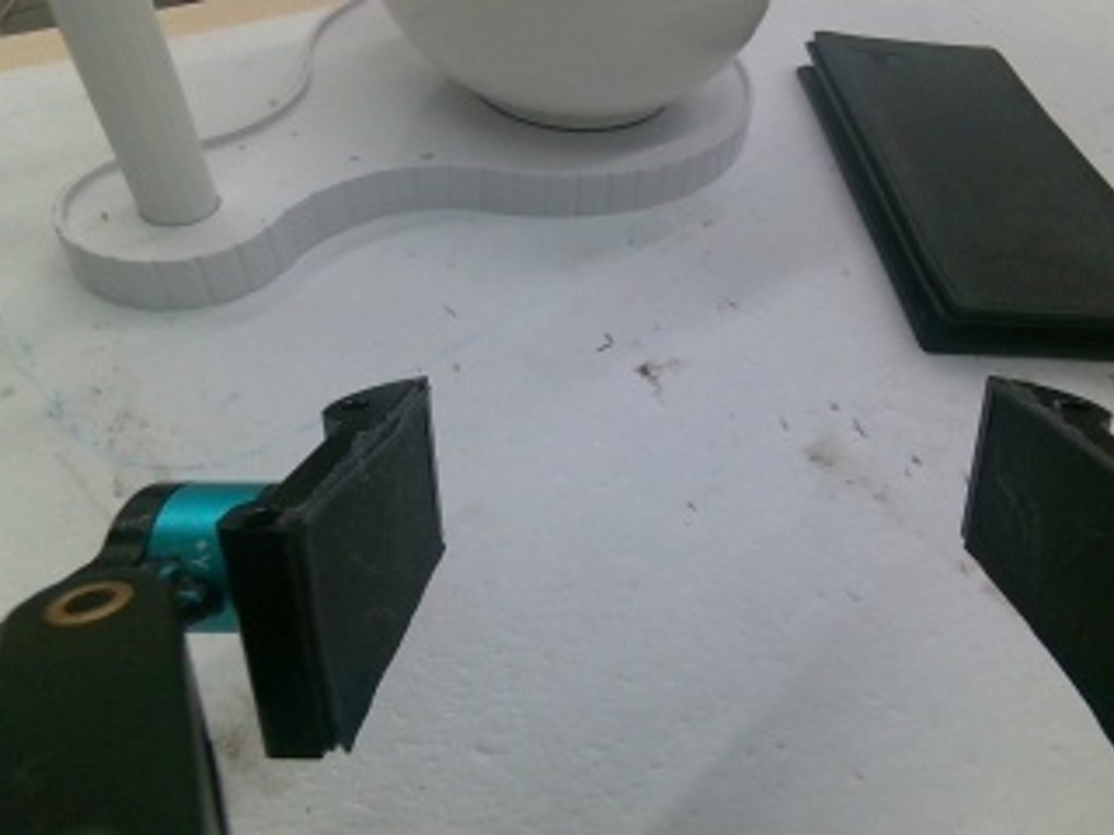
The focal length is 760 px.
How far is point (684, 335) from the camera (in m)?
0.217
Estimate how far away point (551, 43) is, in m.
0.215
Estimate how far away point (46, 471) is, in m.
0.162
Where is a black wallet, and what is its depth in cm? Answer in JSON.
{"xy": [1035, 273], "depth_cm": 22.9}
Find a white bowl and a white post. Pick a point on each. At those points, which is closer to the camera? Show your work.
White bowl: at (579, 64), depth ~ 22.1 cm
White post: at (172, 193), depth ~ 19.7 cm
Compare the depths: 19.7 < 22.1
Answer: white post
